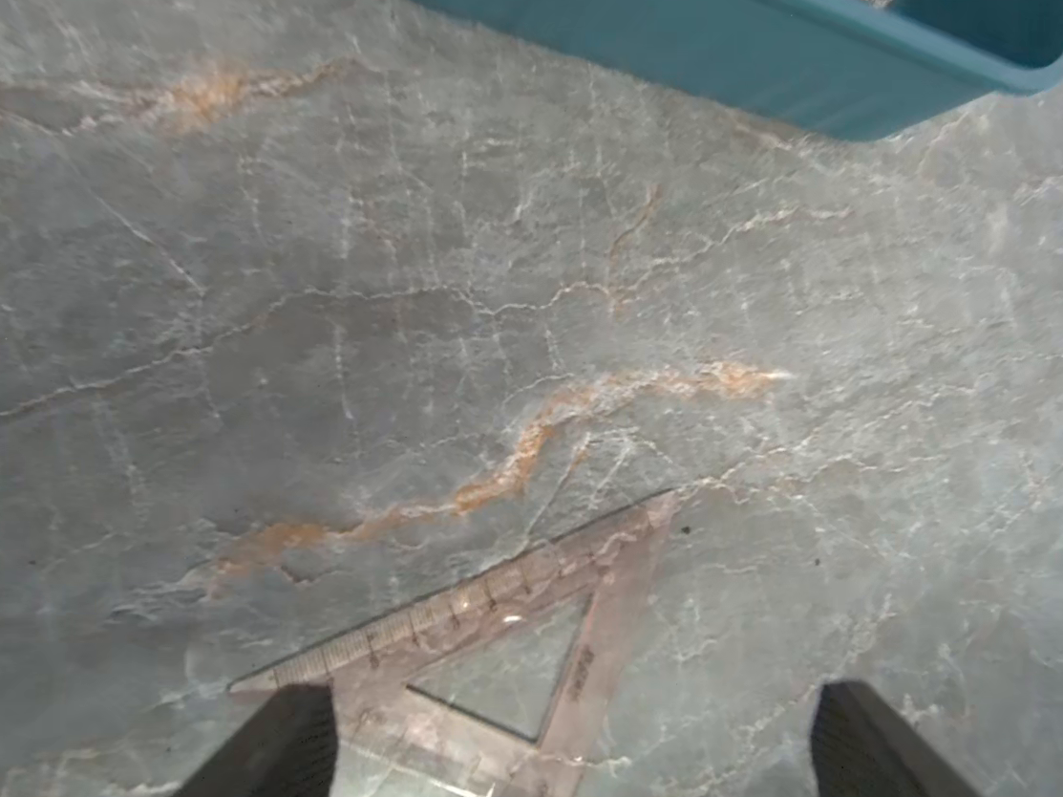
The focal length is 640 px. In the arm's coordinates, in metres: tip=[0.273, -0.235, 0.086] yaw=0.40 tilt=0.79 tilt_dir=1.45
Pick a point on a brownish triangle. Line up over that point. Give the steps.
Brownish triangle: at (462, 616)
Where the gripper would land: (430, 627)
Error right in the image: about 0.007 m
Error up in the image: about 0.002 m
Image right, in the arm's axes = (cos(yaw), sin(yaw)) = (cos(0.40), sin(0.40)) = (0.921, 0.389)
Image up, in the arm's axes = (-sin(yaw), cos(yaw)) = (-0.389, 0.921)
Move = error right * image right + error up * image up = 0.007 * (0.921, 0.389) + 0.002 * (-0.389, 0.921) = (0.006, 0.005) m
Goal = tip + move = (0.273, -0.235) + (0.006, 0.005) = (0.279, -0.230) m
Length of the move = sqrt(0.006^2 + 0.005^2) = 0.008 m
Lined up already (within 0.02 m)? 0.008 < 0.02, so yes
